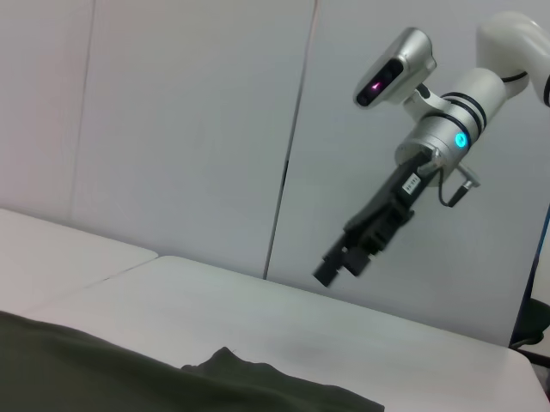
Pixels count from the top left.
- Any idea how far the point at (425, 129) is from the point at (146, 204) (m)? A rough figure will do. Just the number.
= 0.52
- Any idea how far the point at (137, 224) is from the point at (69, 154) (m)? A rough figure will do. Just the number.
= 0.17
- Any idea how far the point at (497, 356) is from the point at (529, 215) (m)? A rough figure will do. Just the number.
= 0.20
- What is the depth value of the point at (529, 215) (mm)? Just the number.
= 745
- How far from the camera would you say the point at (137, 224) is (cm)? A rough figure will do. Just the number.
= 91
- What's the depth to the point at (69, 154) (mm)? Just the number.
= 921
